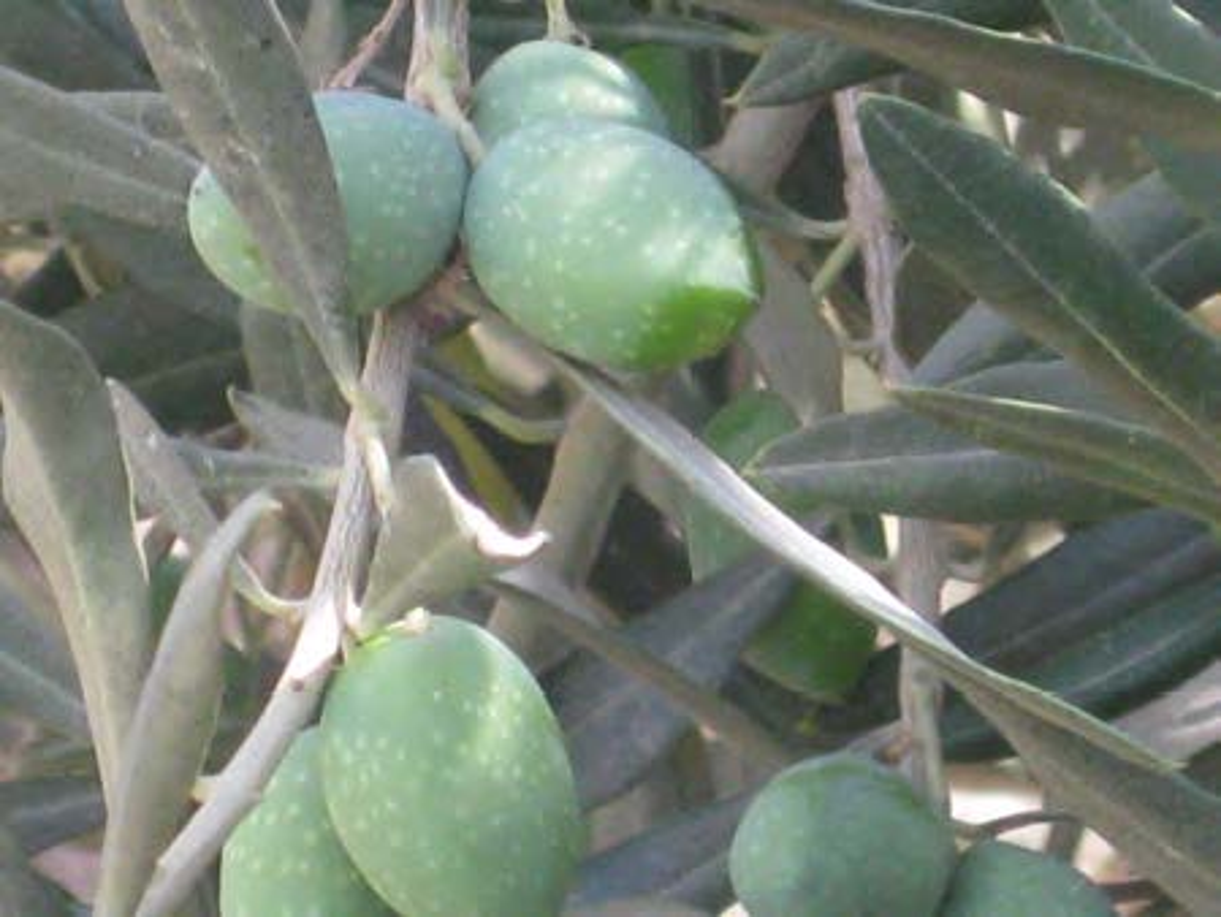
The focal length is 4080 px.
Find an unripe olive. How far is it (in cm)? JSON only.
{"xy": [609, 245], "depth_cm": 29.8}
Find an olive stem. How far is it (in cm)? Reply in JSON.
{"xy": [913, 535], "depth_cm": 35.3}
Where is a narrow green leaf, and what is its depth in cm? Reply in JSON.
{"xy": [826, 560], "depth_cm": 29.9}
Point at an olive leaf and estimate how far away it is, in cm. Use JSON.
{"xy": [641, 709], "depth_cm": 37.8}
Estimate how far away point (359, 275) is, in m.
0.306
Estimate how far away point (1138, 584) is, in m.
0.382
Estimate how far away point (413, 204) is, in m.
0.305
